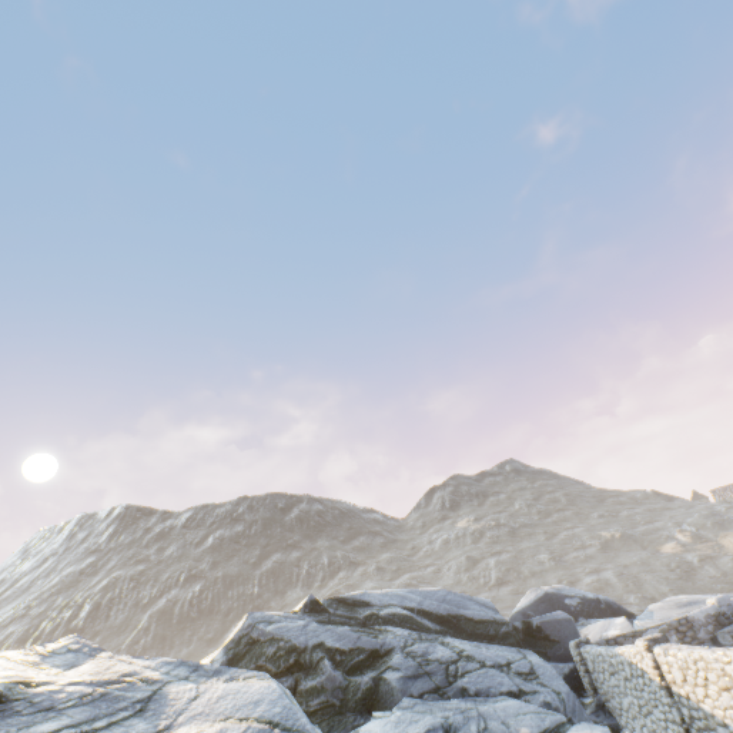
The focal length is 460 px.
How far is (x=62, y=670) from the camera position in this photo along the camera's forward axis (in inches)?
432

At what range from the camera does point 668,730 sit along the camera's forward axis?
1204 centimetres

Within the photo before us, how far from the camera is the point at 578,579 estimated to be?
56.7 meters

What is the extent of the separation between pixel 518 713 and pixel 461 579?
63.1 m

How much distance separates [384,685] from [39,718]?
9379 mm

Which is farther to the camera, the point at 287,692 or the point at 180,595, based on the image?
the point at 180,595

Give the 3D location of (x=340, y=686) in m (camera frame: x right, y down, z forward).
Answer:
(-0.80, 10.43, 14.61)

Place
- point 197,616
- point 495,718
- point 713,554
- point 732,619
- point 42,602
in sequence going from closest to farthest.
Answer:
point 495,718 → point 732,619 → point 713,554 → point 197,616 → point 42,602

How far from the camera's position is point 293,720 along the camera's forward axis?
8.57m

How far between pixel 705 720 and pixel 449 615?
1040cm

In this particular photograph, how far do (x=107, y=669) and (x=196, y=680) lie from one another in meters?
2.15

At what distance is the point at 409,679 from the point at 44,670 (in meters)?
9.84

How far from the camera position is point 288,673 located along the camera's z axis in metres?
15.5

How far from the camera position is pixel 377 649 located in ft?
51.6

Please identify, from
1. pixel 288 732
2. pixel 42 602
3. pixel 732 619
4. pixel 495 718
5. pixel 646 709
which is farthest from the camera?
pixel 42 602

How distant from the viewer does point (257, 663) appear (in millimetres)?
16019

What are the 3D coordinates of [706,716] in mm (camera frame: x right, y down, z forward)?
(8041, 8293, 10237)

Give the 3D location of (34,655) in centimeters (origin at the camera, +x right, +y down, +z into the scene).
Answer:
(-844, 745, 1192)

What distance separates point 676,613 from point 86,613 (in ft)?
282

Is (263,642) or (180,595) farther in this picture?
(180,595)

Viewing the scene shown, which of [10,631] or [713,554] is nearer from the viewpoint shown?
[713,554]

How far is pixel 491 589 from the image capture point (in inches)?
2417

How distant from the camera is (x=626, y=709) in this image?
14360 mm
